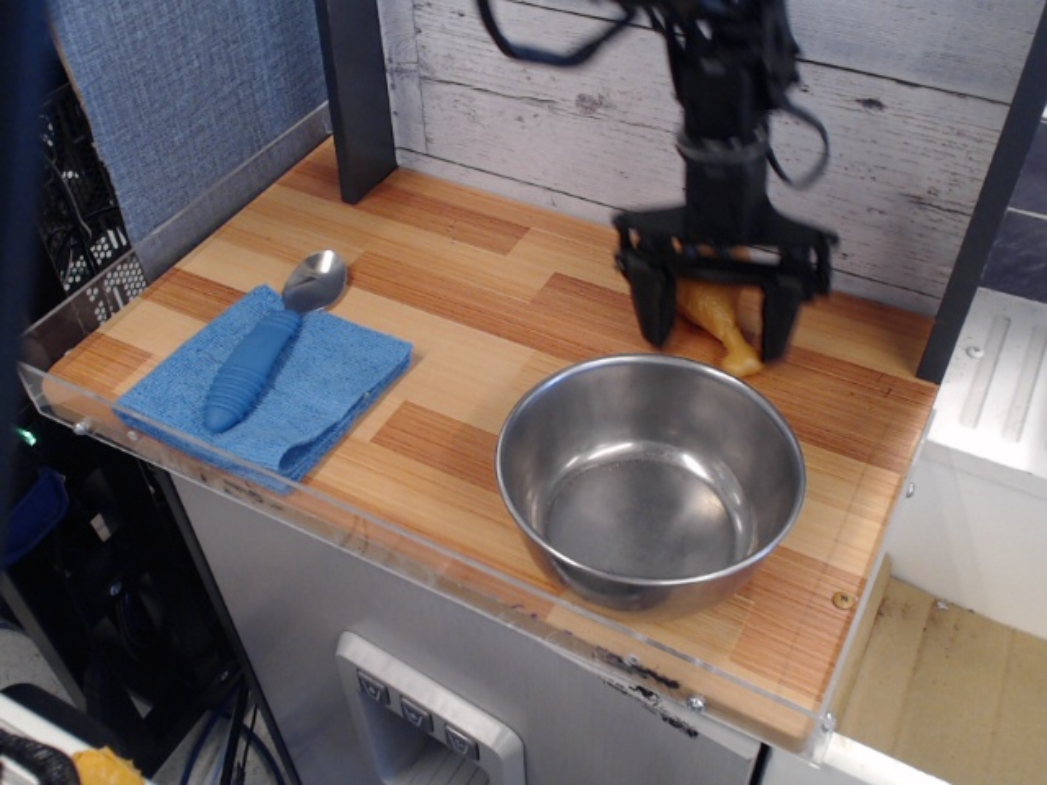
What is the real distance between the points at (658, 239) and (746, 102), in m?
0.089
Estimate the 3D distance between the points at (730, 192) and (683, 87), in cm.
4.8
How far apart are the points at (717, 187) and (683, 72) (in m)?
0.051
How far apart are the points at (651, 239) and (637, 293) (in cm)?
2.6
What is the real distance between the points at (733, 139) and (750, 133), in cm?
0.7
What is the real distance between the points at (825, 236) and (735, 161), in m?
0.060
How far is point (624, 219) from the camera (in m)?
0.467
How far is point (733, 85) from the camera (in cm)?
39.5
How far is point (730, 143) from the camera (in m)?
0.411
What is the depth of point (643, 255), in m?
0.468
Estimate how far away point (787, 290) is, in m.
0.444
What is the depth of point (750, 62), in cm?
39.7
